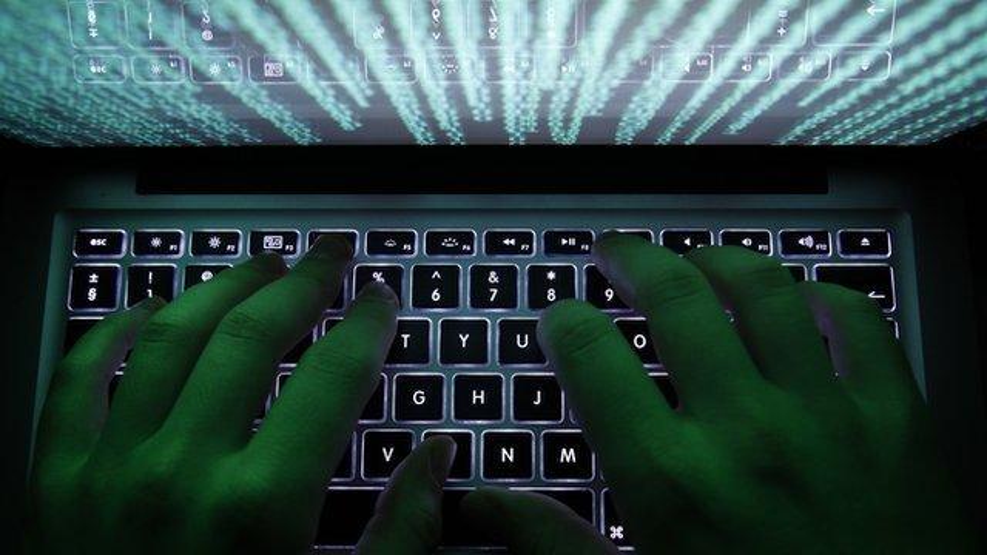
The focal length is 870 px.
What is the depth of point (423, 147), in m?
0.295
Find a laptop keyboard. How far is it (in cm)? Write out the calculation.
Position in the image: (458, 336)
Edges: (70, 330), (896, 324)
Size in pixels = √((896 − 70)² + (330 − 324)²) = 826 px
Actual size ≈ 27.0 cm
Depth = focal length × actual size / size in pixels = 870 × 27.0 / 826 = 28.4 cm
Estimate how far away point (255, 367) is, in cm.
24.6
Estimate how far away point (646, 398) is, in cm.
23.6
